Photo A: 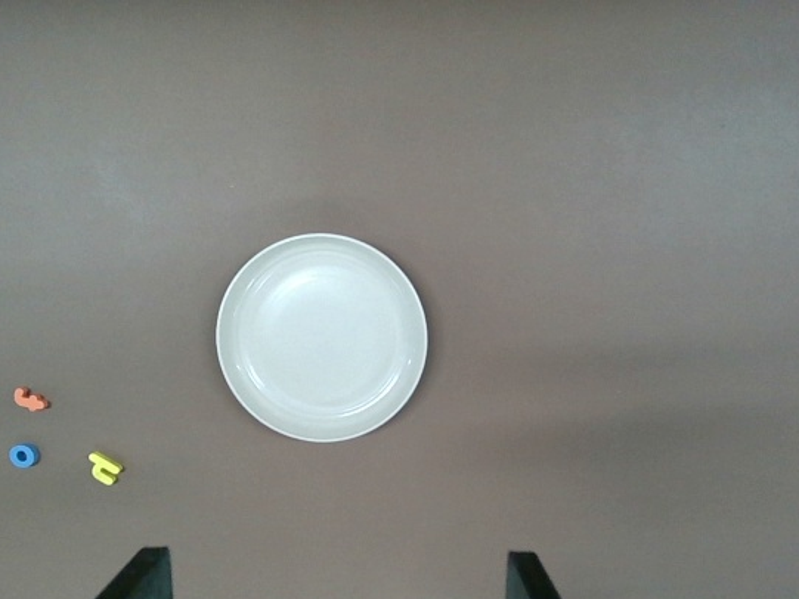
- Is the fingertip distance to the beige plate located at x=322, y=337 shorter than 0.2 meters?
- no
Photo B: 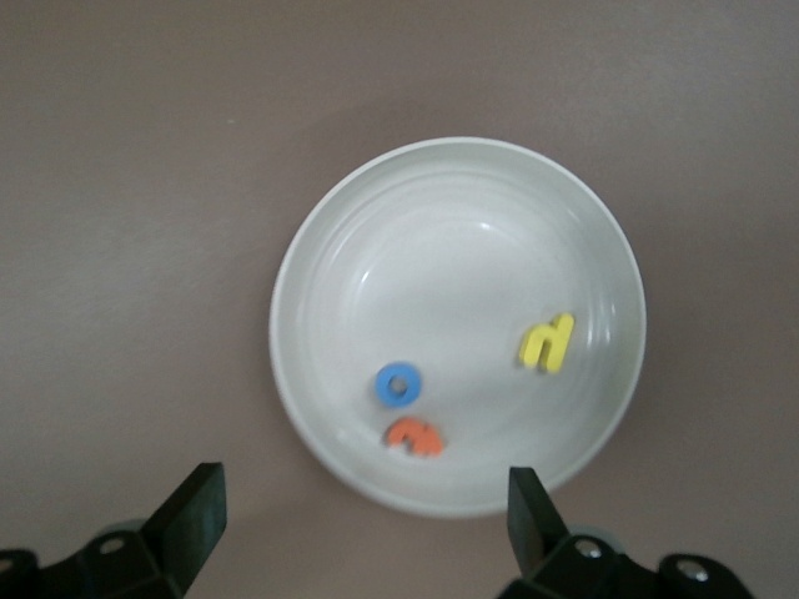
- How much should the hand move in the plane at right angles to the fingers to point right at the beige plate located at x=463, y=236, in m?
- right 0.046 meters, up 0.083 meters
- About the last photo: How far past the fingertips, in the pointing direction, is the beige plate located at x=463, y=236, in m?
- 0.114 meters
